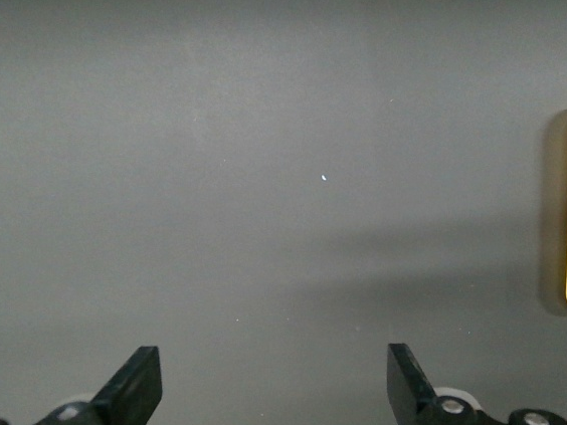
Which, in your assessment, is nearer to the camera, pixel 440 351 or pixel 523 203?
pixel 523 203

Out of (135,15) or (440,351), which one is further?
(440,351)

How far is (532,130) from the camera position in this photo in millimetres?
457

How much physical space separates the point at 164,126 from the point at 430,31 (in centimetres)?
33.6

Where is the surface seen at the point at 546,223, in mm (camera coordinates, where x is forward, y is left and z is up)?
(472, -330, -14)

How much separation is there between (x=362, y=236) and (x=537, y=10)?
329mm

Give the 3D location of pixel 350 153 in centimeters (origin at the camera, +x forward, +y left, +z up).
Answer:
(47.6, -8.2, 7.2)

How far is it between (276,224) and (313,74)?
7.35 inches

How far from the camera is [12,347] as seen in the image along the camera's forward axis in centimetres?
54.6

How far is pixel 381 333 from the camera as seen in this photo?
1.666 ft

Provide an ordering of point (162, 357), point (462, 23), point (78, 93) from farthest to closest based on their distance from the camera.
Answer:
point (162, 357) → point (78, 93) → point (462, 23)

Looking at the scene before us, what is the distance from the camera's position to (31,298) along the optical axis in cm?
53.3

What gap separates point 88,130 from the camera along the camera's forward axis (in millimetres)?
494

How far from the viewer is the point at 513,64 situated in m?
0.448

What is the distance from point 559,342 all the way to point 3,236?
2.452 feet

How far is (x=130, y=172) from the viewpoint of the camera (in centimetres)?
49.8

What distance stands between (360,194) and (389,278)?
0.117 m

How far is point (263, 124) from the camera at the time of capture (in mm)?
478

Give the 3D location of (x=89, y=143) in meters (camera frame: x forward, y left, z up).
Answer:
(0.496, 0.241, 0.086)

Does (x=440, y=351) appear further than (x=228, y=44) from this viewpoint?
Yes

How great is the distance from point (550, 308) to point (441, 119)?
11.31 inches

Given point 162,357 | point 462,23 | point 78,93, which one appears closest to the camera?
point 462,23

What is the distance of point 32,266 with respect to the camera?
1.725ft
